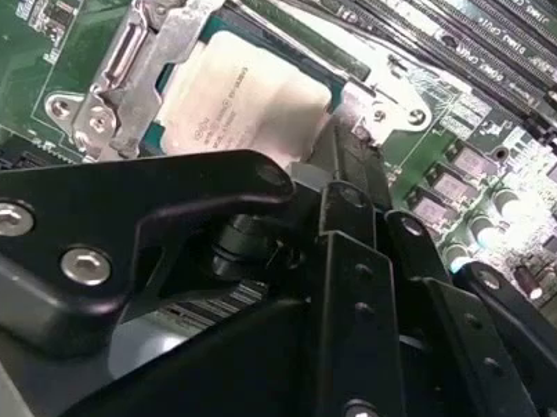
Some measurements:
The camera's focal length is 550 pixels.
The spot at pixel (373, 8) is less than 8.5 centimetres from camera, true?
no
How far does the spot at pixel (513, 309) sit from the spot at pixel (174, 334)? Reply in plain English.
13.9 centimetres or so.
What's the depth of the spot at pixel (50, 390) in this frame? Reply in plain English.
Around 6.7 centimetres.
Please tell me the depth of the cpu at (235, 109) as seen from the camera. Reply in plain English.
The cpu at (235, 109) sits about 16.2 centimetres away.
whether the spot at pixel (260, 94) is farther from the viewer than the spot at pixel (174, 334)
no
